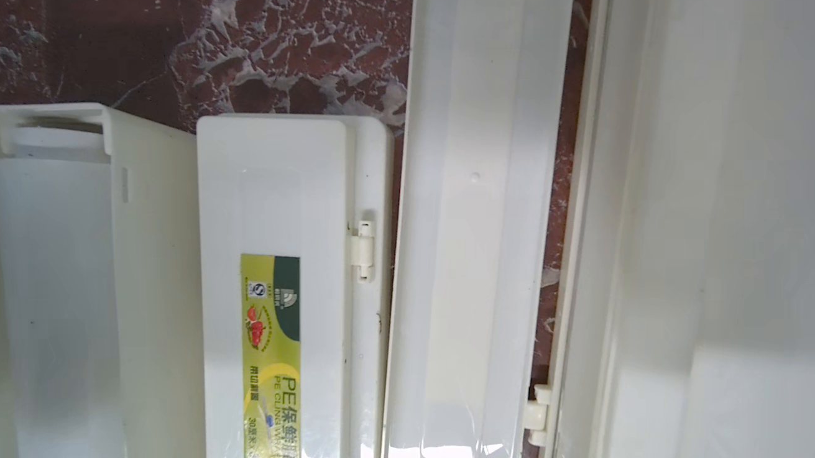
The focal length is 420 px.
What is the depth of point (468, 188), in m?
0.218
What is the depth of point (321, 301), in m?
0.204
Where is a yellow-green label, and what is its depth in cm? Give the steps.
Pixel: (269, 275)
Edges: (244, 451), (300, 450)
Apparent size = √((300 − 244)² + (451 − 450)²) = 56 px
Actual size ≈ 3.0 cm
Distance = focal length × actual size / apparent size = 420 × 3.0 / 56 = 22.5 cm
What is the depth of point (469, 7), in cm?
21.1
